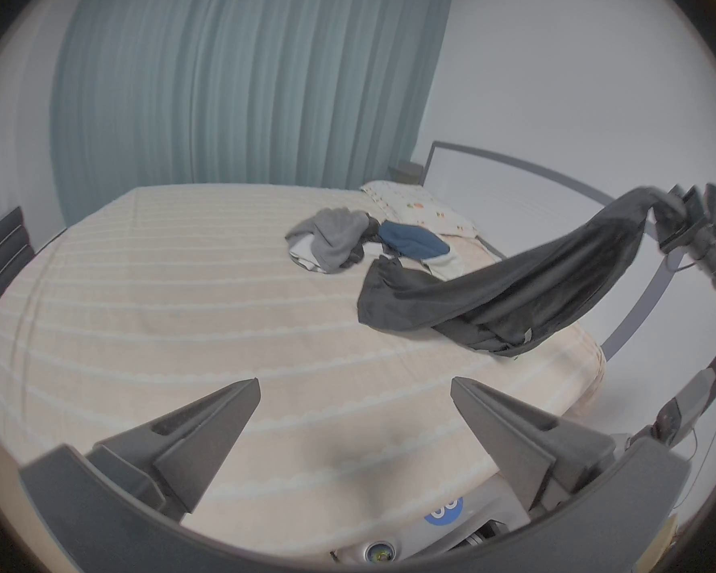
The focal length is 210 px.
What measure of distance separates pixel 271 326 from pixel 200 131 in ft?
5.184

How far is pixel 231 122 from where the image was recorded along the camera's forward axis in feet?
3.371

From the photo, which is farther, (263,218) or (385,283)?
(263,218)

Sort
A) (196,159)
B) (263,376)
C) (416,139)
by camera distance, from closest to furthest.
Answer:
(263,376) < (196,159) < (416,139)

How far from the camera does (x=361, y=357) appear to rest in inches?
13.57

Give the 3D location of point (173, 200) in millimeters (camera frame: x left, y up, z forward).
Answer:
(876, 403, 734)

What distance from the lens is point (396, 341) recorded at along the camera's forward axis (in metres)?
0.386

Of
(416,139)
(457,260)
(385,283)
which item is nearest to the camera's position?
(385,283)

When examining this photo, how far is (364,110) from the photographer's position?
4.062ft

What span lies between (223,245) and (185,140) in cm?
129.3

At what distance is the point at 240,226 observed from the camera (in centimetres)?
62.7

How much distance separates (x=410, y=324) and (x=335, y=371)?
0.162 metres

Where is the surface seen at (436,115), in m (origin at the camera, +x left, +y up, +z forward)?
(-0.581, 1.228, 1.190)

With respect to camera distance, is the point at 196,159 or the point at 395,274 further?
the point at 196,159

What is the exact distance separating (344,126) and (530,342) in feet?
5.342

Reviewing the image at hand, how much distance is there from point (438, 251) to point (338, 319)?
368mm

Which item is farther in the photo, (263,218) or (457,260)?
(263,218)

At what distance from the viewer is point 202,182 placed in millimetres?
1202

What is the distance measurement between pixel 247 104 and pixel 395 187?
1146 mm

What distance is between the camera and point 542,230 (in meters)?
0.648

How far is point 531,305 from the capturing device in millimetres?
299

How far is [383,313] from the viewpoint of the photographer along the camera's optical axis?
41.7cm

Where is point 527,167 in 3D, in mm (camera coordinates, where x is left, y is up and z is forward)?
(-736, 506, 667)
